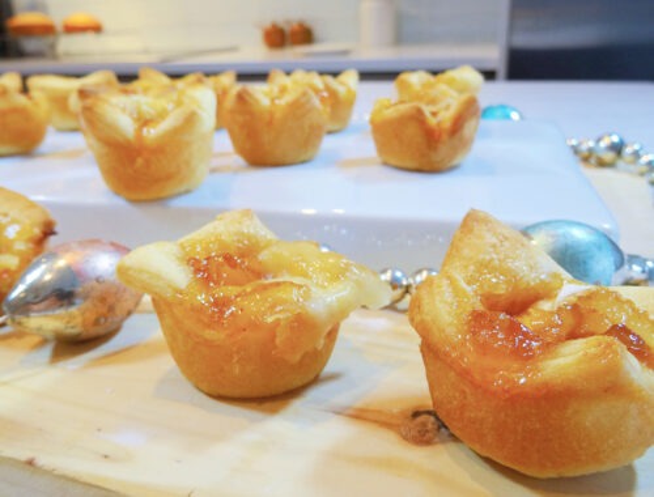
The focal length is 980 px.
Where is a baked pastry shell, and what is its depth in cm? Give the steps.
Position in the image: (253, 308)
Edge pixels: (119, 276), (386, 302)
Apparent size = √((386 - 119)² + (302 - 276)²) = 268 px
Real size ≈ 6.2 cm
Distance from the camera = focal length × real size / apparent size = 980 × 6.2 / 268 = 22.7 cm
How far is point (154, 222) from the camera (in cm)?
32.3
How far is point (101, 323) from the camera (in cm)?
25.2
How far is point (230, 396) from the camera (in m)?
0.23
